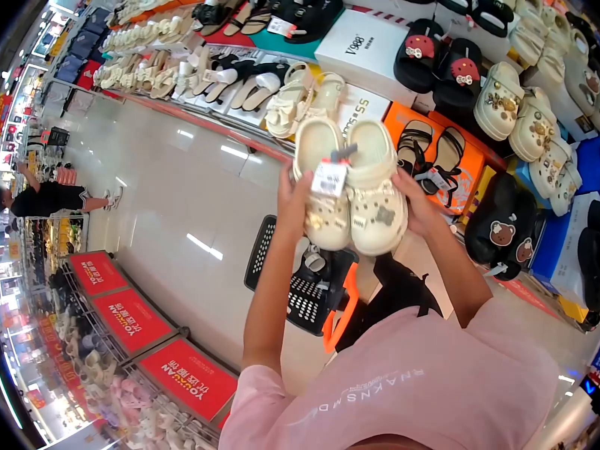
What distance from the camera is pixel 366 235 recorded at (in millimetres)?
369

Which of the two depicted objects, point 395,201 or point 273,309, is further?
point 273,309

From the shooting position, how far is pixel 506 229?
0.399 meters

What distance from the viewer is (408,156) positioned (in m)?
0.572

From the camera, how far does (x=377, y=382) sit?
0.228 metres

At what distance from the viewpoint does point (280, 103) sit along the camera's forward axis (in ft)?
1.884

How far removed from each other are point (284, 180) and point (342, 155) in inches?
4.49

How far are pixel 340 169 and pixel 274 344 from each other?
329 millimetres

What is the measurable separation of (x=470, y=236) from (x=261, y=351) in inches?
23.18

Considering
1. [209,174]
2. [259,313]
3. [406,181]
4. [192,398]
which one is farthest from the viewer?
[209,174]

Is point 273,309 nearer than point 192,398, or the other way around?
point 273,309

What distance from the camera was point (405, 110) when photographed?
0.562 metres

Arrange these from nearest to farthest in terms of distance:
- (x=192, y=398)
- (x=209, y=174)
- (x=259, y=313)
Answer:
(x=259, y=313) < (x=192, y=398) < (x=209, y=174)

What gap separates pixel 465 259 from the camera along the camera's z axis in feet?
1.110

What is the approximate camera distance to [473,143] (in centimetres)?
51.2

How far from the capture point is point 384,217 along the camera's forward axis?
34.4cm

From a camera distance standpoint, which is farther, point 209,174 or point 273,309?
point 209,174

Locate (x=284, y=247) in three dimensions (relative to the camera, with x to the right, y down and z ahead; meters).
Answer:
(-0.025, 0.037, 0.385)

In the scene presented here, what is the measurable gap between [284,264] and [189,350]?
182.7 centimetres

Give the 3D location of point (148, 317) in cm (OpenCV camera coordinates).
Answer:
(-138.9, 83.4, 163.7)

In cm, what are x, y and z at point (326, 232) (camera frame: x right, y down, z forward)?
(4.7, 1.3, 40.7)

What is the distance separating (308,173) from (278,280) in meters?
0.188

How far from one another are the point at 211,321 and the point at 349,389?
1908 mm
